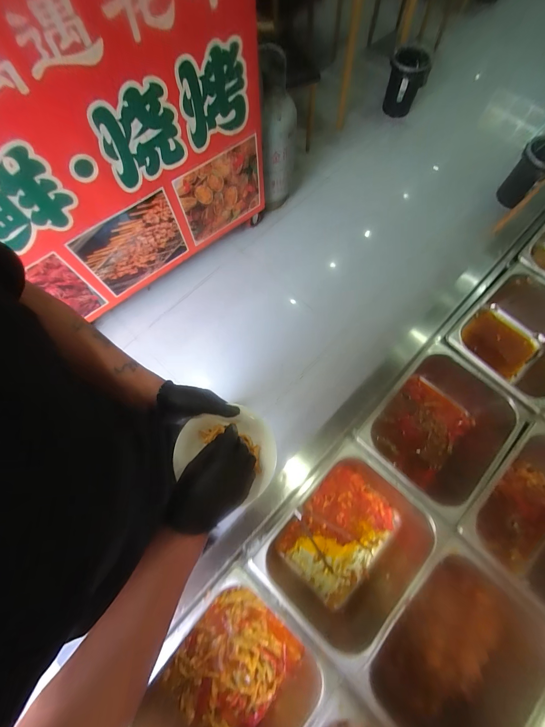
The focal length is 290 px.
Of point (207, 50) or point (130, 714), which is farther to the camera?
point (207, 50)

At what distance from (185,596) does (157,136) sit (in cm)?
136.9

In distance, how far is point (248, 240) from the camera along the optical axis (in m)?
1.875

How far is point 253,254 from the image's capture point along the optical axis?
1929 mm

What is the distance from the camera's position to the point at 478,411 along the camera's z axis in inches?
30.07

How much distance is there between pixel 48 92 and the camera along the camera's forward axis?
78.6 cm

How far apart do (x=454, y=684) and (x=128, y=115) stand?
5.584 ft

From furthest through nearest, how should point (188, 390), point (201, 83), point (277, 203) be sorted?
point (277, 203), point (201, 83), point (188, 390)

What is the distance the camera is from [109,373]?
42.4cm

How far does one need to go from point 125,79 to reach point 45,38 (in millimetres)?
179

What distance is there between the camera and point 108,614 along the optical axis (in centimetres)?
30.5

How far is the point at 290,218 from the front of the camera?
1965 mm

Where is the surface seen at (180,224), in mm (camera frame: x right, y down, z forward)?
(-457, -686, 1415)

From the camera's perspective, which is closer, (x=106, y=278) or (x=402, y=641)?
(x=402, y=641)

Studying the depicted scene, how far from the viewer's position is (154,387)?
472 mm

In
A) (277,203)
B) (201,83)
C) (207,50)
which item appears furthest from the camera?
(277,203)

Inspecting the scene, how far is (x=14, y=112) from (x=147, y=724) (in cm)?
153.4

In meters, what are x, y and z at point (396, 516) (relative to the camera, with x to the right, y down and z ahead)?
(0.314, 0.387, 0.725)

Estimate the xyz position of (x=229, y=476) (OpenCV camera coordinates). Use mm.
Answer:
(-56, 149, 379)

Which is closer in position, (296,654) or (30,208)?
(296,654)

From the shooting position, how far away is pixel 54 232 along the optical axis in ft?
3.472

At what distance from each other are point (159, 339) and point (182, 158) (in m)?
0.943

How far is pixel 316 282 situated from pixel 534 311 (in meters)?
1.631
